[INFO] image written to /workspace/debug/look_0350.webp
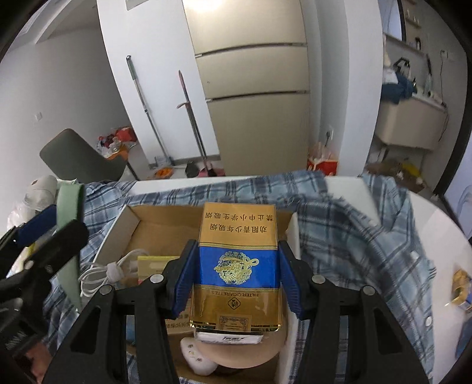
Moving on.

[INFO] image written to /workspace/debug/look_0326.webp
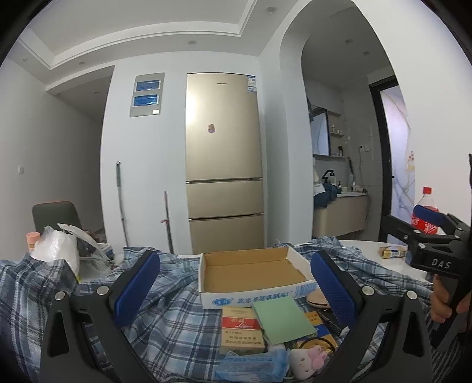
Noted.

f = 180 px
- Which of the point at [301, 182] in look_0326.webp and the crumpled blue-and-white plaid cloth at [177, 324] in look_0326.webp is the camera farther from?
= point at [301, 182] in look_0326.webp
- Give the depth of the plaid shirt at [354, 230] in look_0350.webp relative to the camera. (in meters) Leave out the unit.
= 0.175
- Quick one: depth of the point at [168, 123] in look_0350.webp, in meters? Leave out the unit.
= 1.435
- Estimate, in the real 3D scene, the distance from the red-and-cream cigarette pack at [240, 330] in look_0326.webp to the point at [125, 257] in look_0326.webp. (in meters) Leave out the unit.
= 0.383
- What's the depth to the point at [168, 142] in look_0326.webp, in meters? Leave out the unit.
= 1.560
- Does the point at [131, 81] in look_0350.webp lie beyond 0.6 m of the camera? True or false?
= true
